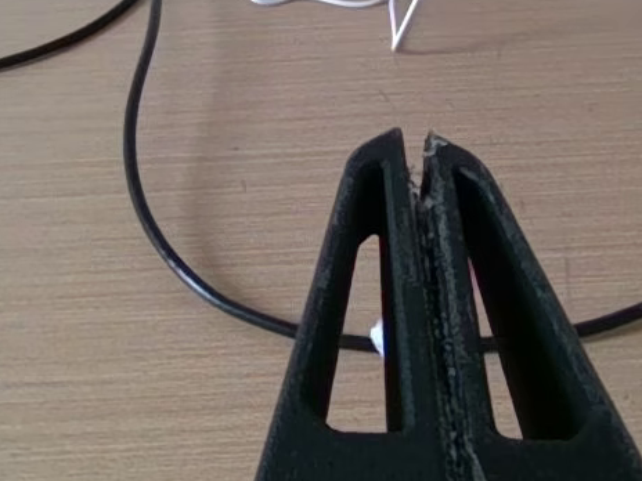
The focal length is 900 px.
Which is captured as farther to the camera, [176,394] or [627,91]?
[627,91]

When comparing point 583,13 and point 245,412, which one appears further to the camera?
point 583,13

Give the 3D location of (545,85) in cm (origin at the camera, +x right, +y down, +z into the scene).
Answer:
(11.0, -7.7, 43.7)

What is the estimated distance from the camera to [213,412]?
0.310 m

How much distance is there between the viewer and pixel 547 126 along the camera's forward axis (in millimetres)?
413

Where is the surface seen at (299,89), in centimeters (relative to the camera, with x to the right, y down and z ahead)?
(-1.2, -7.6, 44.6)

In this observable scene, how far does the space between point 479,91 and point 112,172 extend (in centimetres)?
17.9

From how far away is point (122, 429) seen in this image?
30.7cm

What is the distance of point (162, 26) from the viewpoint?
0.501 metres

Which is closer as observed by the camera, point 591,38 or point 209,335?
point 209,335

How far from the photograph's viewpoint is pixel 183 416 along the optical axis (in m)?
0.309

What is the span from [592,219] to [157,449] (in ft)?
0.632

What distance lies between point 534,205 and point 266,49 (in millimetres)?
181

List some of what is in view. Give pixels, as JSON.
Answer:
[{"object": "ethernet cable", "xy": [130, 122]}]

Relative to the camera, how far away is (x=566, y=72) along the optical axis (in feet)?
1.457

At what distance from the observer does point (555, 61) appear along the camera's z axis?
0.451 meters

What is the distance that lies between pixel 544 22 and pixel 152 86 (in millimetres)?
212

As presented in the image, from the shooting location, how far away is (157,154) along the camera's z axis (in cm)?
41.4
